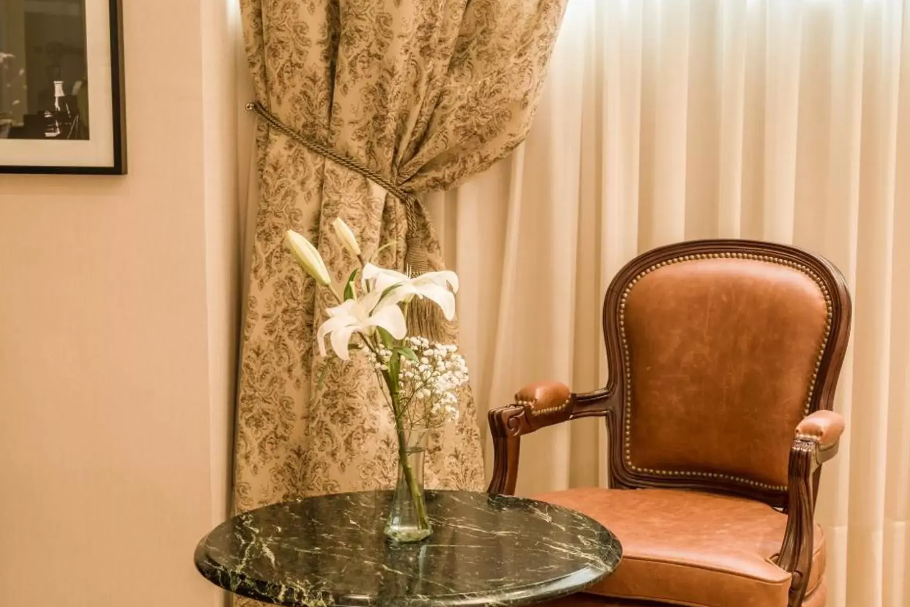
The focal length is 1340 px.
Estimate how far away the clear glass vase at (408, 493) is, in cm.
218.9
